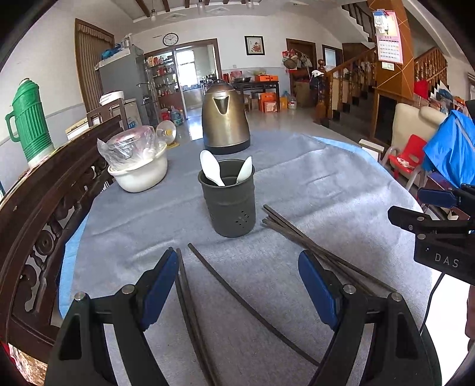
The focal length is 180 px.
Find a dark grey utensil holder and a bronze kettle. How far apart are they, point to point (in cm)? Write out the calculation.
Dark grey utensil holder: pixel (227, 202), depth ≈ 24.8 cm
Bronze kettle: pixel (225, 119), depth ≈ 48.8 cm
Gap in the image plane ≈ 24.4 cm
Depth gap = 48.8 - 24.8 = 24.0 cm
Straight-line distance = √(gap in the image plane² + depth gap²) = √(24.4² + 24.0²) = 34.2 cm
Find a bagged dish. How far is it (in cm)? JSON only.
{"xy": [129, 144], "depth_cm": 36.2}
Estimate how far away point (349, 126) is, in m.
2.271
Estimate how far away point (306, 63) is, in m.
3.667
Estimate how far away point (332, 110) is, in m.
2.542
